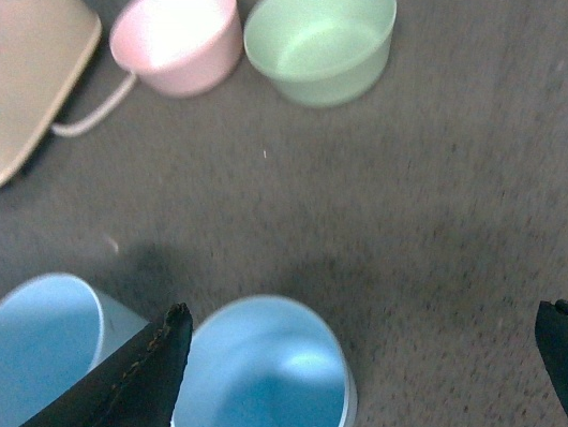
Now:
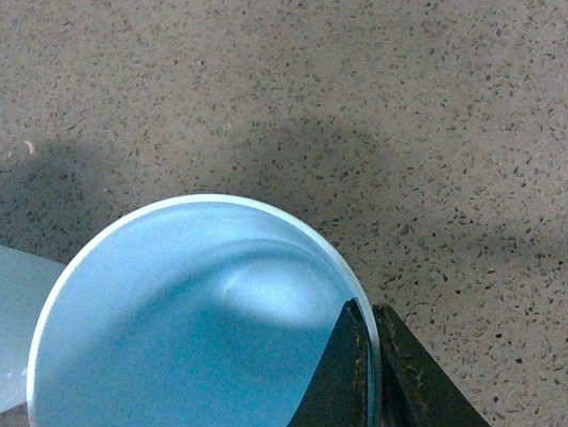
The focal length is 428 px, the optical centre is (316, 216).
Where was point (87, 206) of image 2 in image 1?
[174, 288]
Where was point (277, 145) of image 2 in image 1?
[304, 253]
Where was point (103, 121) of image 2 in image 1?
[191, 233]
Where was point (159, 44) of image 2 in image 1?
[232, 184]
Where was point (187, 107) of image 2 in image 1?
[247, 226]
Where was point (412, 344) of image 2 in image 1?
on the gripper
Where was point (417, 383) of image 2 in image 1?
on the gripper
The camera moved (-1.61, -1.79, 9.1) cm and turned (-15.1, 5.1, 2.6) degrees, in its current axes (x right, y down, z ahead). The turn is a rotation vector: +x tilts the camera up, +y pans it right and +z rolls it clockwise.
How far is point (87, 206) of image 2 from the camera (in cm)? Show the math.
Same point in image 1: (174, 288)
Lens distortion: small
Without the rotation = (174, 288) rotated by (15.1, -5.1, -2.6) degrees = (133, 182)
Shift in x = 133 − 87 = 46 px
Pixels from centre = 133 − 316 = -183 px
Depth = (focal length × move right − pixels from centre × move ahead) ÷ shift = (428 × (-1.61) − (-183) × 9.1) ÷ 46 = (-689.08 − (-1665.3)) ÷ 46 = 976.22 ÷ 46 = 21.2 cm
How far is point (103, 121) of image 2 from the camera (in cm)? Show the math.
Same point in image 1: (191, 233)
Lens distortion: small
Without the rotation = (191, 233) rotated by (15.1, -5.1, -2.6) degrees = (143, 124)
Shift in x = 143 − 103 = 40 px
Pixels from centre = 143 − 316 = -173 px
Depth = (focal length × move right − pixels from centre × move ahead) ÷ shift = (428 × (-1.61) − (-173) × 9.1) ÷ 40 = (-689.08 − (-1574.3)) ÷ 40 = 885.22 ÷ 40 = 22.1 cm
